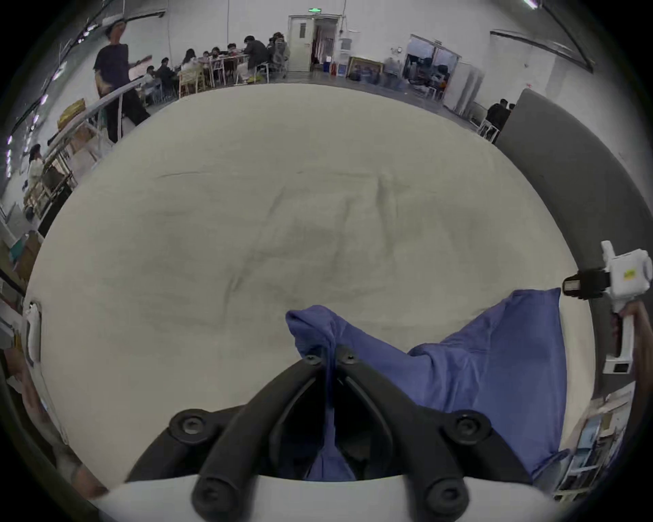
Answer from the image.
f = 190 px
Prompt: From where this photo was taken, how far away is point (364, 98) in m? Leave out the unit.
Response: 0.638

Prompt: How much extra depth does point (419, 122) have over point (441, 180) in m? Leave out the unit.
Response: 0.090

Prompt: How far away does point (370, 102) sit from the point where this was shot in m? Leave out the unit.
Response: 0.616

